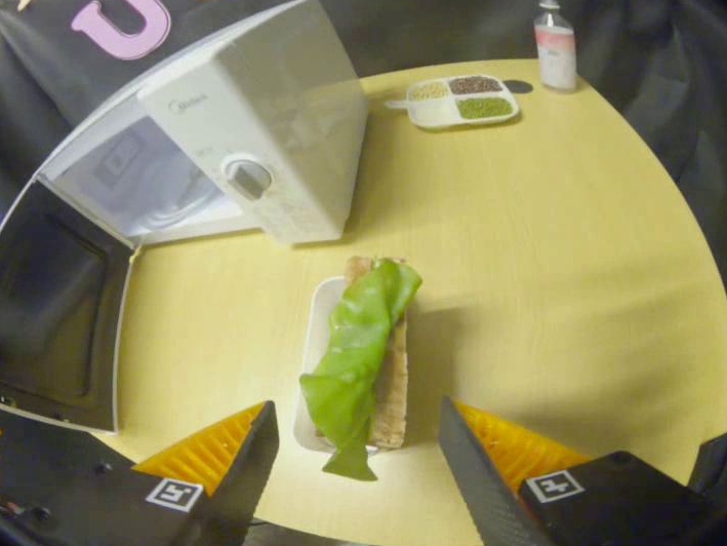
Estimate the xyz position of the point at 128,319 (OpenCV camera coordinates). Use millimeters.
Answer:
(-373, 85, 422)

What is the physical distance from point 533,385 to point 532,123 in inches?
14.24

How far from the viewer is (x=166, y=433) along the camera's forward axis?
0.30m

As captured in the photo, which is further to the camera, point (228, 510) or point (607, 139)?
point (607, 139)

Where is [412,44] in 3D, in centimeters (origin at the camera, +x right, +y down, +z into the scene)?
(9.6, -48.0, 46.5)

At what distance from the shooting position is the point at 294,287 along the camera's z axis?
0.35 metres

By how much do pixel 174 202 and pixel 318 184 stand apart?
28.1cm

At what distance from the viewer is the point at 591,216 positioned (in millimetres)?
273

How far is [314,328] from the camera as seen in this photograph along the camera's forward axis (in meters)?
0.27

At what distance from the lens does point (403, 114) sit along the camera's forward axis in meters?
0.44

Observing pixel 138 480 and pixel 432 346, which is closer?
pixel 138 480

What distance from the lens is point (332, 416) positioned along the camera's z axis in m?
0.12

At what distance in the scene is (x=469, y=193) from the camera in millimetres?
335

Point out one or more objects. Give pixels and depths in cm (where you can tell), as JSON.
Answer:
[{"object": "white microwave", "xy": [270, 131], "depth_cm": 21.6}, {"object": "small white tray", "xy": [311, 357]}, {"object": "small bottle", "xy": [555, 45]}]

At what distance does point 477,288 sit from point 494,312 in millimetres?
30

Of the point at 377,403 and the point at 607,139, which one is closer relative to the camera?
the point at 377,403

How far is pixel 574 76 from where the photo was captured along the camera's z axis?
1.083 ft

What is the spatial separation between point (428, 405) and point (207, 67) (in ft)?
1.07
